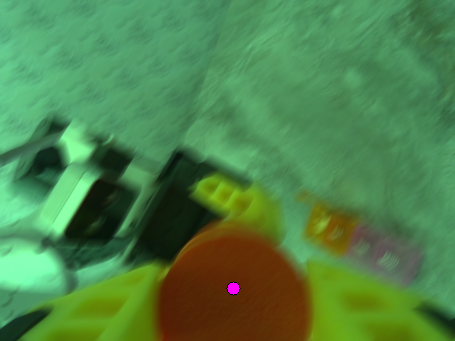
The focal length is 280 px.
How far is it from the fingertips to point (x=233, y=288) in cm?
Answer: 1.0 cm
